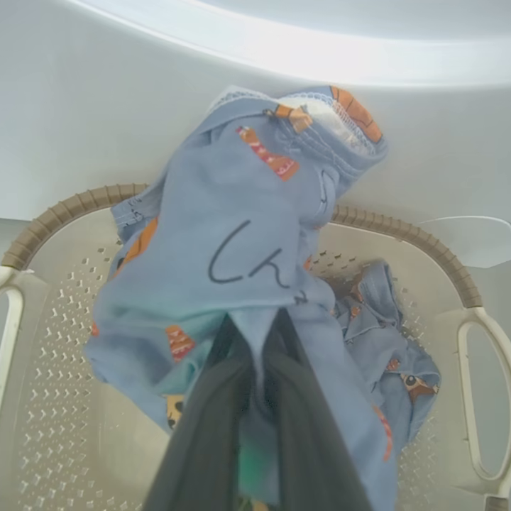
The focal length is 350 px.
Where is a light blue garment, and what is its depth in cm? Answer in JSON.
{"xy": [395, 363], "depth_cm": 23.7}
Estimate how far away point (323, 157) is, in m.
0.129
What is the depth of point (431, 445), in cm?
23.7
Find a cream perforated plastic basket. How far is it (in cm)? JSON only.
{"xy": [70, 446], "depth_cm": 23.1}
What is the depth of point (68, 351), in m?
0.234
